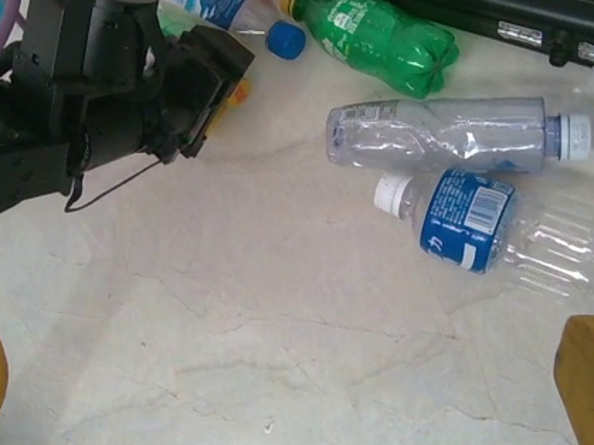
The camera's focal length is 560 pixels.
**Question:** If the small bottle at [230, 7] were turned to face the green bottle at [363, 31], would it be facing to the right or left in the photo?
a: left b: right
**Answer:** b

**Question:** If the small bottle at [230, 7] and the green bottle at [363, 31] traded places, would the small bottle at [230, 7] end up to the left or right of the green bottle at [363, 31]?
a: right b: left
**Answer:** a

